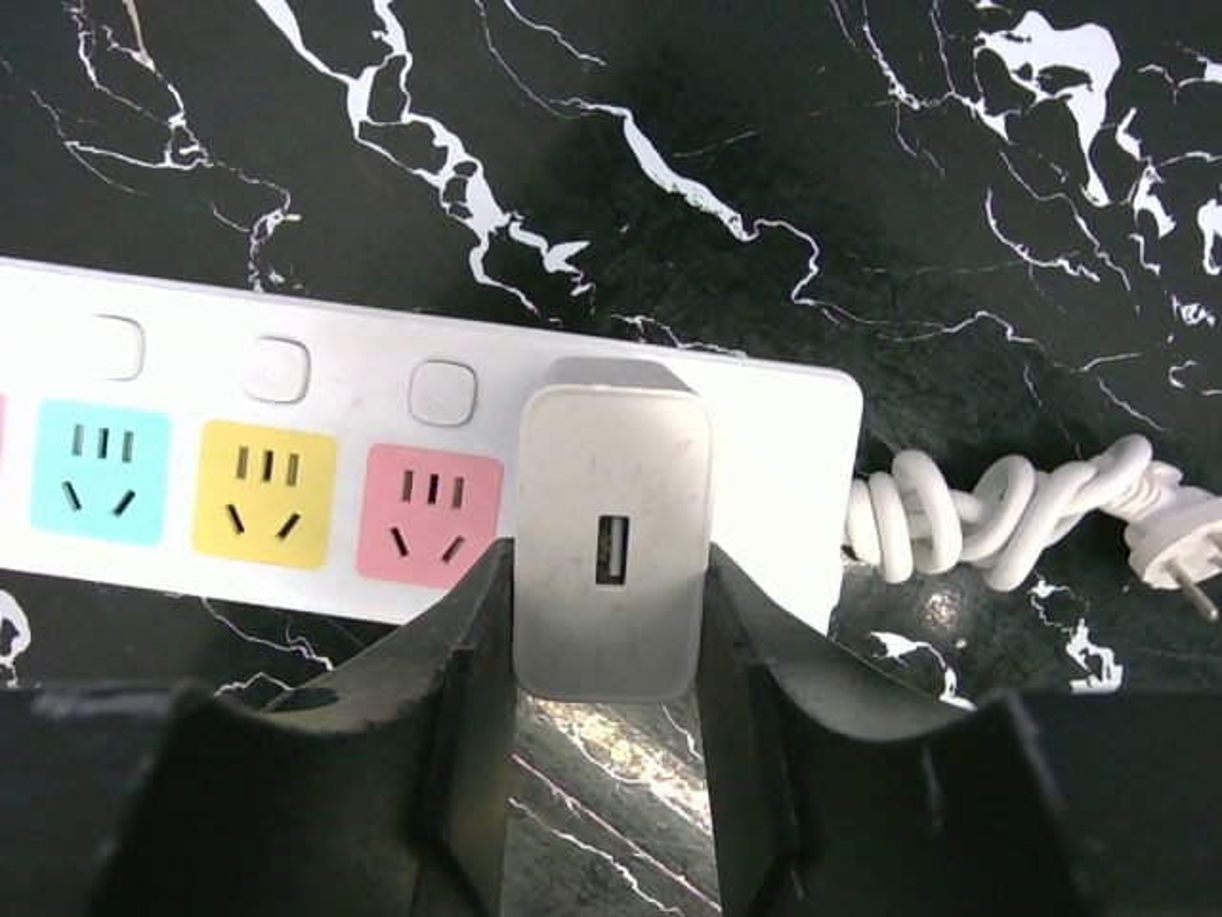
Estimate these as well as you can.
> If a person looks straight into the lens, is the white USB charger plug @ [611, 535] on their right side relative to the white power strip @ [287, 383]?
No.
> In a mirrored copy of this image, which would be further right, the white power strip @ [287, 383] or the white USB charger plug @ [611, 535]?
The white power strip.
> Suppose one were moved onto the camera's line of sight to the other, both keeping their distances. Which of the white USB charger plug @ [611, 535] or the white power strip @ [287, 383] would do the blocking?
The white USB charger plug.
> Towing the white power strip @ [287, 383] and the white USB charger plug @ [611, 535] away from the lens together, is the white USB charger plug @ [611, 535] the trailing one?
Yes.
